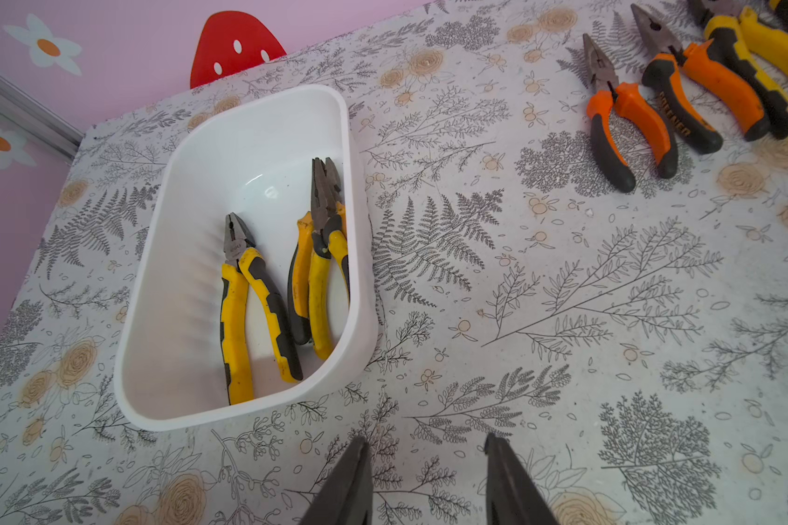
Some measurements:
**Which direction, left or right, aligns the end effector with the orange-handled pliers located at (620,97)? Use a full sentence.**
Aligning the TCP with the orange-handled pliers located at (620,97) requires a shift to the right.

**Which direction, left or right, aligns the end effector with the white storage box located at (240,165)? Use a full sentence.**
Aligning the TCP with the white storage box located at (240,165) requires a shift to the left.

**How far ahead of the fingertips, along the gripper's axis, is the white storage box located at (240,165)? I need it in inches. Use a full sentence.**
Looking down the gripper's axis, the fingertips are behind the white storage box located at (240,165) by 9.7 in.

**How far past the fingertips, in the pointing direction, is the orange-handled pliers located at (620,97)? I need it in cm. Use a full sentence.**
The forward offset of the orange-handled pliers located at (620,97) from the gripper's fingertips along the approach axis is 22.5 cm.

